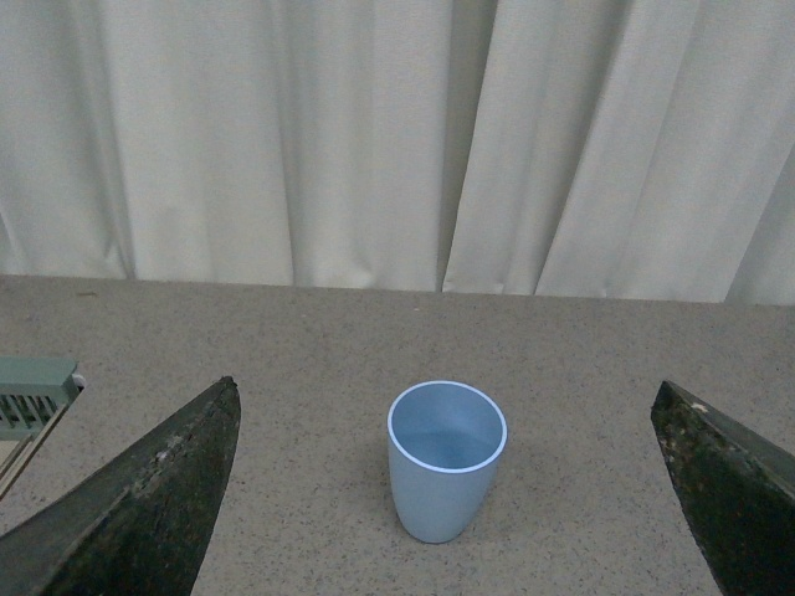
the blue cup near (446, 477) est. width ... 72 mm
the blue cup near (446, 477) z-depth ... 299 mm
